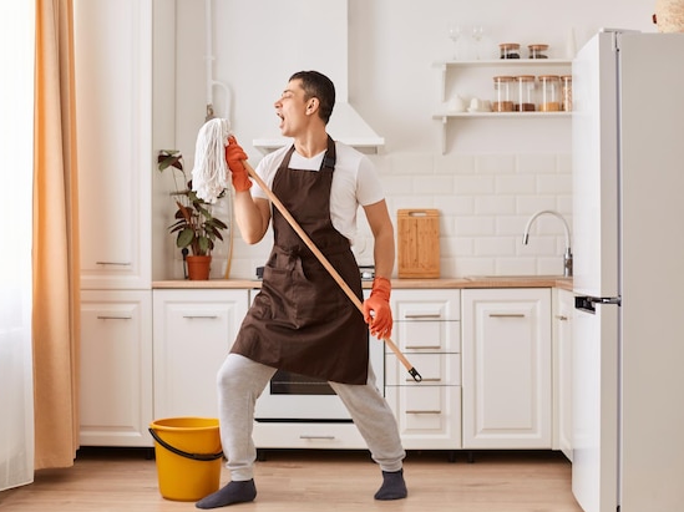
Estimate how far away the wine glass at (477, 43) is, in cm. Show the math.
Edge pixels: (480, 25), (475, 59)
Physical span ~ 16.9 cm
Apparent span = sqrt((480 - 475)**2 + (59 - 25)**2) = 34 px
Focal length ~ 950 px
Depth = focal length * physical span / apparent span = 950 * 16.9 / 34 = 472.2 cm
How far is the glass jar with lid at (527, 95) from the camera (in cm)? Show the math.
Edge pixels: (526, 74), (526, 112)
Physical span ~ 18.4 cm
Apparent span = 112 - 74 = 38 px
Depth = focal length * physical span / apparent span = 950 * 18.4 / 38 = 460.0 cm
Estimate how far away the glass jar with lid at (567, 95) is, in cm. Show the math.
Edge pixels: (566, 74), (566, 111)
Physical span ~ 18.2 cm
Apparent span = 111 - 74 = 37 px
Depth = focal length * physical span / apparent span = 950 * 18.2 / 37 = 467.3 cm
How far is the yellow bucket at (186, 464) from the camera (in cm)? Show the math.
Edge pixels: (186, 416), (186, 501)
Physical span ~ 31.8 cm
Apparent span = 501 - 416 = 85 px
Depth = focal length * physical span / apparent span = 950 * 31.8 / 85 = 355.4 cm
